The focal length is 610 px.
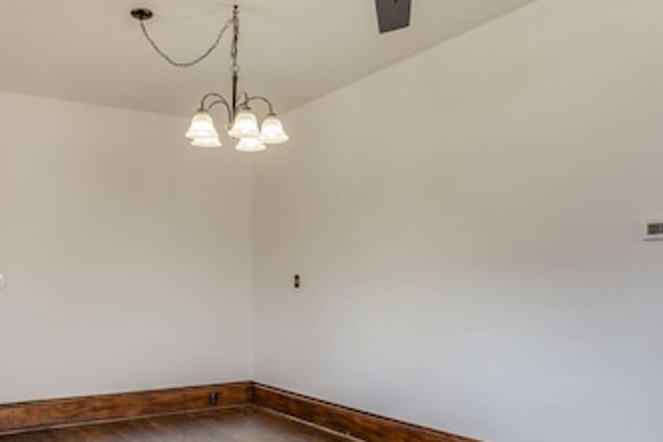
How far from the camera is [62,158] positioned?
506 cm

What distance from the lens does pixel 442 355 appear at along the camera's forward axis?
4.16 meters

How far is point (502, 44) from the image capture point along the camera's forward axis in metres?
4.04

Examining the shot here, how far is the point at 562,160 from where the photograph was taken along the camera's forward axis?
3675mm

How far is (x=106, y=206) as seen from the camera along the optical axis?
5.24 m

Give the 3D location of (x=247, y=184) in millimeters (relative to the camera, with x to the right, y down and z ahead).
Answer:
(-856, -359, 6180)

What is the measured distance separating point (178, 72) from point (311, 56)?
991mm

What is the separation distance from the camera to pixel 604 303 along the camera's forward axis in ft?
11.2

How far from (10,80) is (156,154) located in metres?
1.42

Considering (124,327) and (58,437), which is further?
(124,327)

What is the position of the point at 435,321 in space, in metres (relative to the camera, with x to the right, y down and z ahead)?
(0.67, 0.69, 4.24)

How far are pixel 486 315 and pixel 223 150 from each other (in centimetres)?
317

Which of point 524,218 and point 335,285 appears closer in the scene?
point 524,218

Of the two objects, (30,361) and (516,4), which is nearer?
(516,4)

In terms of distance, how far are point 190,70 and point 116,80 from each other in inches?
24.8

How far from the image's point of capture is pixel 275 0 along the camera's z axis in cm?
356

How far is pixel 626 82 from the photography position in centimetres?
346

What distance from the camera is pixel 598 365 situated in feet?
11.1

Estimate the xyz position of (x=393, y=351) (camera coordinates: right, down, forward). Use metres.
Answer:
(0.43, 0.96, 4.51)

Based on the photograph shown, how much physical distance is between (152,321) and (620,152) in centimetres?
384

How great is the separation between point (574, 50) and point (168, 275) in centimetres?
363
